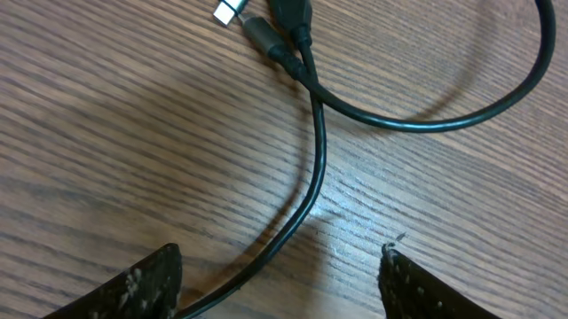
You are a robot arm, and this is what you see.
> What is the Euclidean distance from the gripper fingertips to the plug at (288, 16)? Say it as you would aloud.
ten centimetres
